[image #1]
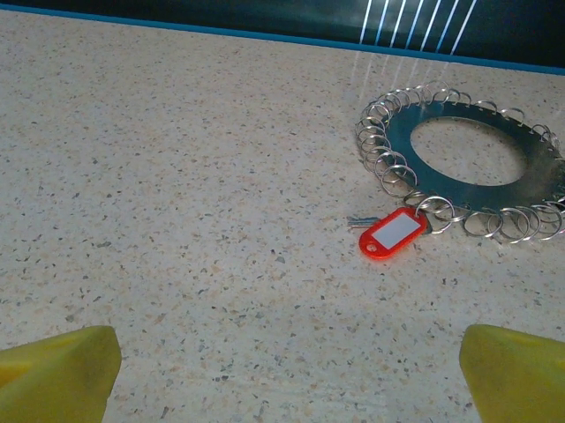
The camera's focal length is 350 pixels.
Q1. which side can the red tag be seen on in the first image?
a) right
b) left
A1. a

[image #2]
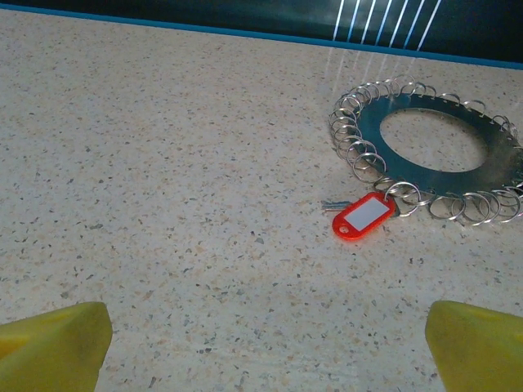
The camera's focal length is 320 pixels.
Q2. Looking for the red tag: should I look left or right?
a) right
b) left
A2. a

